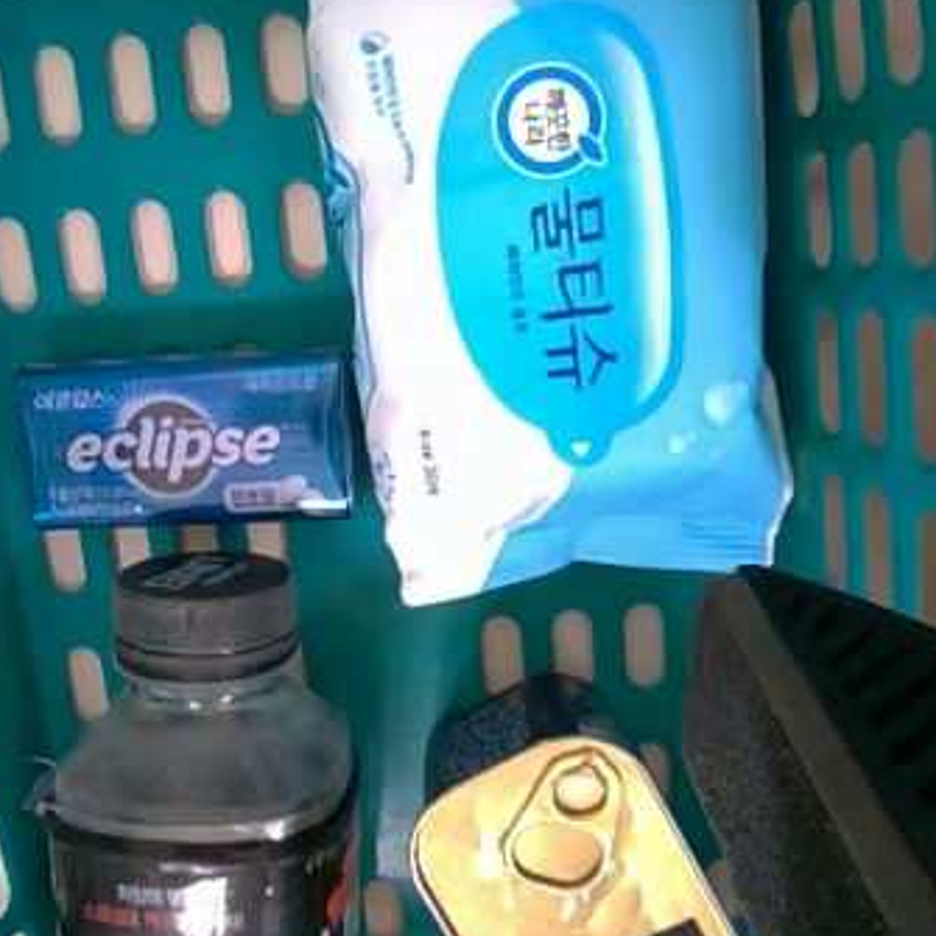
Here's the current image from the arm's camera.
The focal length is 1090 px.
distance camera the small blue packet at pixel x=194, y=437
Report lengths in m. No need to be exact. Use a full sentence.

Measured from the camera, the small blue packet at pixel x=194, y=437 is 0.25 m away.

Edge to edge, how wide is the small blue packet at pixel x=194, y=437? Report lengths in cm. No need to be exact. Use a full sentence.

The true width of the small blue packet at pixel x=194, y=437 is 4 cm.

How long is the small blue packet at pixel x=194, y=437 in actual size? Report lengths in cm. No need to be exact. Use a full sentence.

The object referred to as the small blue packet at pixel x=194, y=437 is roughly 7 cm long.

